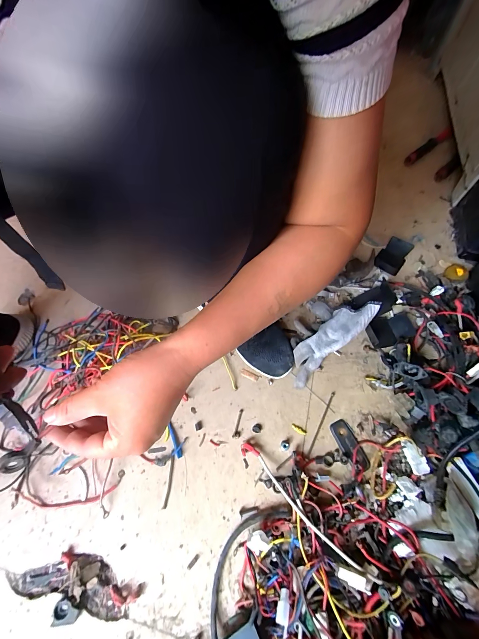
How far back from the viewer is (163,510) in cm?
41.0

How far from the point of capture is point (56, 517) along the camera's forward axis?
406 millimetres

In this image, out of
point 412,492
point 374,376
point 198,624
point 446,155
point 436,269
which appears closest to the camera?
point 198,624

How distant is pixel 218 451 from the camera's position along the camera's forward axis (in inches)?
17.65

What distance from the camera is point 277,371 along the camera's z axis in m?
0.48

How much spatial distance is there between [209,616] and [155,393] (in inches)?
14.58

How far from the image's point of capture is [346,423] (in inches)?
18.32

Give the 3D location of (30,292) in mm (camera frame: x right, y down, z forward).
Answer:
(-463, -60, 596)

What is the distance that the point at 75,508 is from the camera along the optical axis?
0.41 metres

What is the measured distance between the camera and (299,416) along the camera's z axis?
471 mm

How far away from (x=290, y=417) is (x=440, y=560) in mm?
256

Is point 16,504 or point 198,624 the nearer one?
point 198,624

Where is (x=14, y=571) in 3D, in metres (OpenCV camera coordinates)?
(-0.315, 0.353, 0.378)

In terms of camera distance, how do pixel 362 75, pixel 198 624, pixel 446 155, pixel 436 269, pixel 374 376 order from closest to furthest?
pixel 362 75 → pixel 198 624 → pixel 374 376 → pixel 436 269 → pixel 446 155

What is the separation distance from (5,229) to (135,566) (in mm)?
486

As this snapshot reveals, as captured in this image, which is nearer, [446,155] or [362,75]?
[362,75]

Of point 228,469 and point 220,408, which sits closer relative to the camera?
point 228,469

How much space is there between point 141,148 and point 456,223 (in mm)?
724

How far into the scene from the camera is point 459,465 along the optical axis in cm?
40.3

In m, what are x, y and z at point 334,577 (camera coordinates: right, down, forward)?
(0.124, 0.339, 0.353)

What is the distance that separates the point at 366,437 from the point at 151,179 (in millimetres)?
521

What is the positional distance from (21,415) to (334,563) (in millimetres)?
412

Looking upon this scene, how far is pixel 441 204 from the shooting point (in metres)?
0.71
